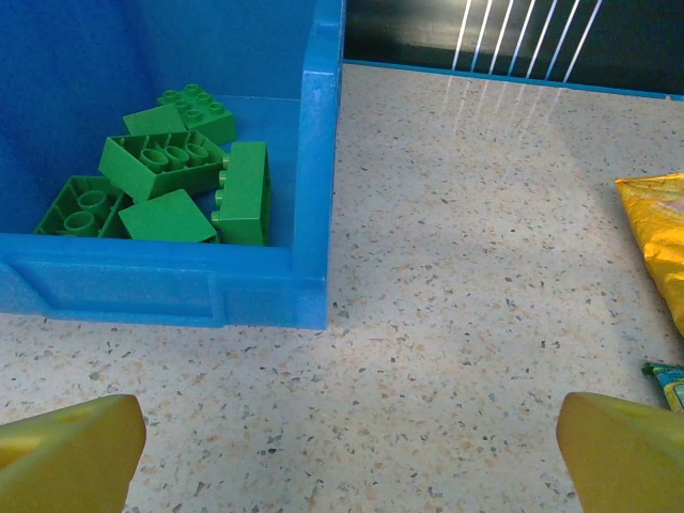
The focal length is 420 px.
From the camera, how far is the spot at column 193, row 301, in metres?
0.158 m.
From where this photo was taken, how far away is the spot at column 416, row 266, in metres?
About 0.224 m from the camera.
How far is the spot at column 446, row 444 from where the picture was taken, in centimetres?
I'd estimate 16.3 cm.
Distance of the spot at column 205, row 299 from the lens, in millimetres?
Roughly 157 mm.
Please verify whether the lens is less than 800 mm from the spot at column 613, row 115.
yep
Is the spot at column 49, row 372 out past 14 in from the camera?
nope
